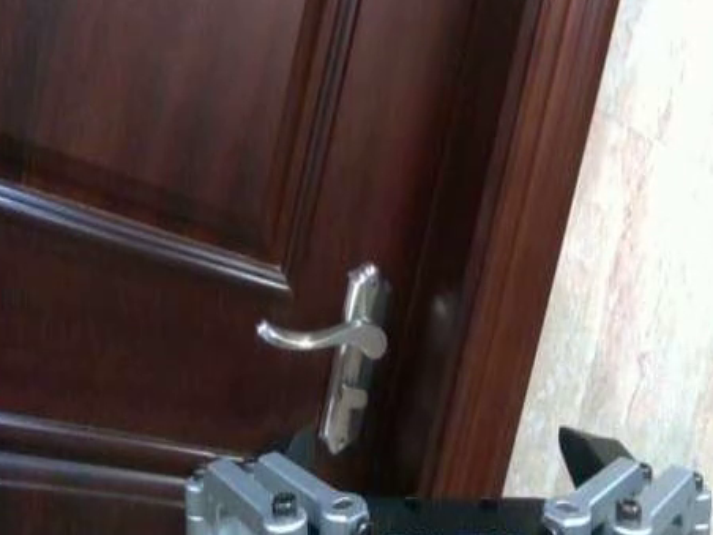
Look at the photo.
**depth check: point (399,188) vs point (589,108), which is farther**
Point (399,188)

**What is the true 3D distance from point (303,232) to point (180,93)?**
About 13.2 cm

**How far is point (611,14) located from point (447,412)?**
About 28.3 cm

**At what distance from the camera does point (180,93) appear?**
About 43.8 cm

**How far away does point (447,412) sit from the point where this was shot?**
About 42.8 cm

